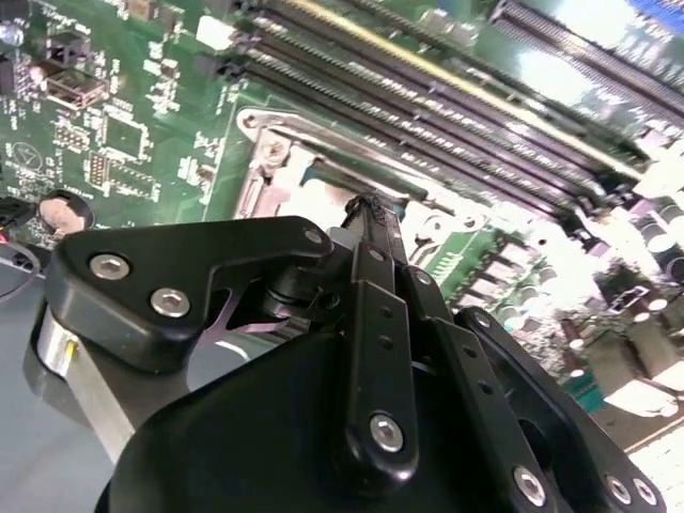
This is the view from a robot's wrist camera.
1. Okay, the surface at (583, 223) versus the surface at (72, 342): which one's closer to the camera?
surface at (72, 342)
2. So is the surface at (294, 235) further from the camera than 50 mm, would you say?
yes
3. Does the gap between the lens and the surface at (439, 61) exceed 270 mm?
no
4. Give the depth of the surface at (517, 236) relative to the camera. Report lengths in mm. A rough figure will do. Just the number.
175
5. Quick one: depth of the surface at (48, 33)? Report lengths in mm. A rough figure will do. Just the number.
148
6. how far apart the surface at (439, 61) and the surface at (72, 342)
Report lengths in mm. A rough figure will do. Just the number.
128
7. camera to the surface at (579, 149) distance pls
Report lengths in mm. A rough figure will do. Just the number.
148
